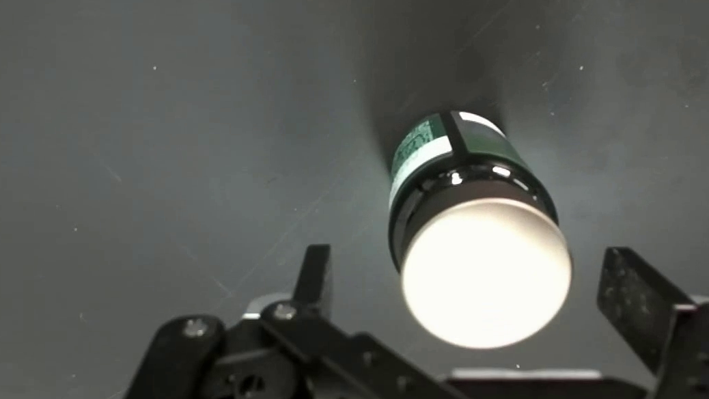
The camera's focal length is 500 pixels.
How far away from the viewer does the point at (145, 146) sit? Answer in a sentence.
Answer: In this image, the depth of the point at (145, 146) is roughly 0.275 m.
Which one's further back, the point at (638, 118) or the point at (420, 346)? Answer in a sentence.
Answer: Between the point at (638, 118) and the point at (420, 346), the more distant from the lens is the point at (420, 346).
From where the camera stands, is the point at (556, 31) or the point at (82, 379) closer? Answer in a sentence.
Answer: Between the point at (556, 31) and the point at (82, 379), the one more in the foreground is the point at (556, 31).
Tell which is farther away: the point at (110, 373) or the point at (296, 26). Answer in a sentence.
Answer: Comparing the point at (110, 373) with the point at (296, 26), the object at greater depth is the point at (110, 373).
What distance is there between the point at (420, 346) and the point at (110, 373)? Answer in a sentence.
Answer: The segment joining the point at (420, 346) and the point at (110, 373) has a length of 0.206 m.
